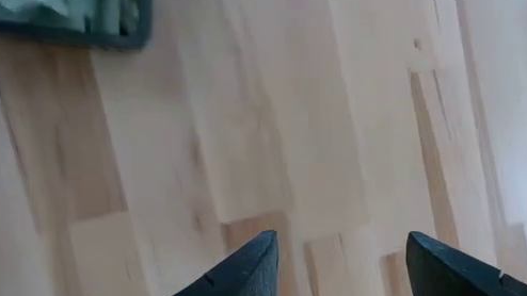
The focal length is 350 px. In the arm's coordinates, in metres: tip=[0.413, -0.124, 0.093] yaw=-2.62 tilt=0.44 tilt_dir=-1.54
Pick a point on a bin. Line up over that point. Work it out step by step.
Bin: pixel (68, 16)
Where the gripper would land: (294, 220)
Gap right in the picture ≈ -0.102 m
Gap up in the picture ≈ 0.089 m
Picture right, in the arm's axes = (cos(yaw), sin(yaw)) = (cos(-2.62), sin(-2.62)) = (-0.867, -0.498)
Picture up, in the arm's axes = (-sin(yaw), cos(yaw)) = (0.498, -0.867)
Move = gap right · picture right + gap up · picture up = -0.102 · (-0.867, -0.498) + 0.089 · (0.498, -0.867) = (0.133, -0.026) m
New position = tip + move = (0.413, -0.124) + (0.133, -0.026) = (0.546, -0.150) m
Distance to move = √(0.133² + (-0.026)²) = 0.136 m
Lined up to begin with (within 0.02 m)? 0.136 ≥ 0.02, so no
